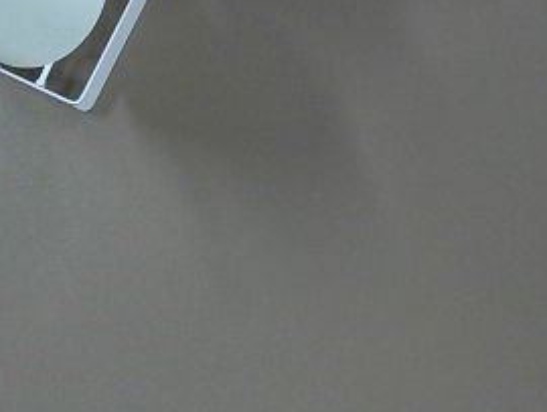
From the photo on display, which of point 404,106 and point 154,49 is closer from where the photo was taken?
point 404,106

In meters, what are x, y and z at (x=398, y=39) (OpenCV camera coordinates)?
(0.061, -0.082, 0.463)

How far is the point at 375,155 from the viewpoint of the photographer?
0.455 metres

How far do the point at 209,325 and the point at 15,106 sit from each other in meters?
0.157

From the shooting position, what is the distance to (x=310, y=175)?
46.0 cm

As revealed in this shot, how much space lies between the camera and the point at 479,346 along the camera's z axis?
0.429 meters

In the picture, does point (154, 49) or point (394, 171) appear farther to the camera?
point (154, 49)

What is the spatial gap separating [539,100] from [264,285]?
15.8 centimetres

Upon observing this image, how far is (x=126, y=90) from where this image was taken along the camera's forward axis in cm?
48.9

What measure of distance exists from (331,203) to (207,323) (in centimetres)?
8.3

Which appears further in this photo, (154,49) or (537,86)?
(154,49)

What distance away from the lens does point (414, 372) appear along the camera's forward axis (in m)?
0.433

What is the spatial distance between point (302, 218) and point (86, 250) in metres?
0.112

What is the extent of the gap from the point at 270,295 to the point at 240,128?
85 millimetres

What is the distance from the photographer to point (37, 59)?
0.407 meters

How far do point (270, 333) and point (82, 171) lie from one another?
0.129m

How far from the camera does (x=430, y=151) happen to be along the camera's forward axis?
44.9 cm

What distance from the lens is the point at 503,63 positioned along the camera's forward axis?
44.9cm

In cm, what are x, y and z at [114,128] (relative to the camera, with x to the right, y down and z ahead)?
(-8.1, -3.9, 48.7)

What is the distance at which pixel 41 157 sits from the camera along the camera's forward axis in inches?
19.37

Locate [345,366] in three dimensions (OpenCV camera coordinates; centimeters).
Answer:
(3.4, 7.5, 44.1)
